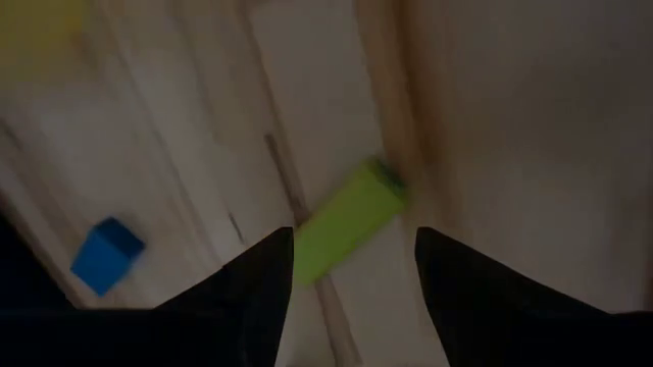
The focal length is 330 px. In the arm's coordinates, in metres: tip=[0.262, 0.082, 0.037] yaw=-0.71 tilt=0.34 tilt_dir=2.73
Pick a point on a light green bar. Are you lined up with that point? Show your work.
Light green bar: pixel (347, 218)
Spot straight below the gripper: (375, 205)
Error right in the image ≈ -0.012 m
Error up in the image ≈ -0.008 m
Image right, in the arm's axes = (cos(yaw), sin(yaw)) = (cos(-0.71), sin(-0.71)) = (0.758, -0.652)
Image up, in the arm's axes = (-sin(yaw), cos(yaw)) = (0.652, 0.758)
Move = error right · image right + error up · image up = -0.012 · (0.758, -0.652) + (-0.008) · (0.652, 0.758) = (-0.014, 0.002) m
Target = tip + move = (0.262, 0.082) + (-0.014, 0.002) = (0.248, 0.084) m
Length of the move = √((-0.014)² + 0.002²) = 0.014 m
Lined up (within 0.02 m)? 0.014 < 0.02, so yes
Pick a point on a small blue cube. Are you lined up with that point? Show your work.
Small blue cube: pixel (105, 256)
Spot straight below the gripper: (375, 205)
Error right in the image ≈ -0.166 m
Error up in the image ≈ -0.062 m
Image right, in the arm's axes = (cos(yaw), sin(yaw)) = (cos(-0.71), sin(-0.71)) = (0.758, -0.652)
Image up, in the arm's axes = (-sin(yaw), cos(yaw)) = (0.652, 0.758)
Move = error right · image right + error up · image up = -0.166 · (0.758, -0.652) + (-0.062) · (0.652, 0.758) = (-0.166, 0.061) m
Target = tip + move = (0.262, 0.082) + (-0.166, 0.061) = (0.096, 0.143) m
Length of the move = √((-0.166)² + 0.061²) = 0.177 m
Lined up (within 0.02 m)? 0.177 ≥ 0.02, so no
